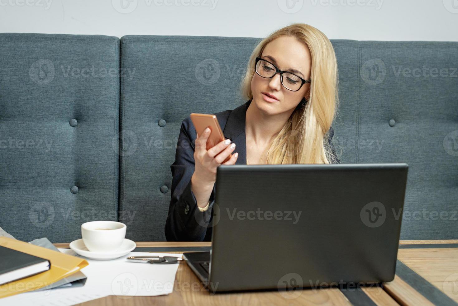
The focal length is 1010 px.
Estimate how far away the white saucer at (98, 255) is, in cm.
231.0
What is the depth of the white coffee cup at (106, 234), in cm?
230.8
